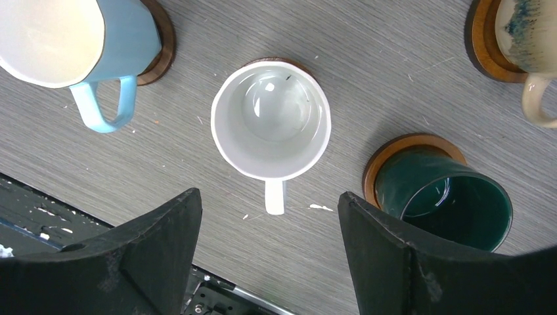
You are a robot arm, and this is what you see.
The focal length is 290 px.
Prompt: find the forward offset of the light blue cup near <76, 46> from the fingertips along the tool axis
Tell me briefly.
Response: 9.1 cm or so.

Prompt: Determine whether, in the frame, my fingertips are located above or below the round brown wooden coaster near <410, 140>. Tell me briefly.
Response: The fingertips appear below the round brown wooden coaster near <410, 140> in the frame.

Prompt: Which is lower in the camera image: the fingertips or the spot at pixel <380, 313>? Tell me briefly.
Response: The spot at pixel <380, 313> is lower in the camera image.

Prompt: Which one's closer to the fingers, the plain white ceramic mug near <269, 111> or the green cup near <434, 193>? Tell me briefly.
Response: the plain white ceramic mug

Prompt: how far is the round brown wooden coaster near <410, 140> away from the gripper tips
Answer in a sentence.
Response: The gap is 20.5 cm.

